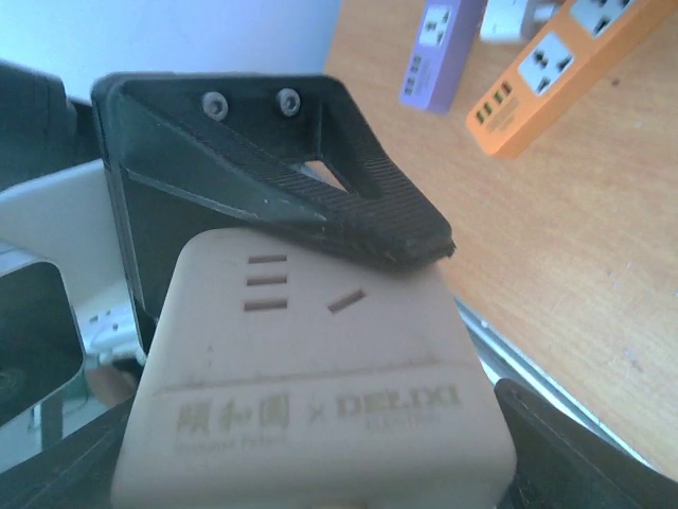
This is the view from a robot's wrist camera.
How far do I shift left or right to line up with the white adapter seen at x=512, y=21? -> 14 centimeters right
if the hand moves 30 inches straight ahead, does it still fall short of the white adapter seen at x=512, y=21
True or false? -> False
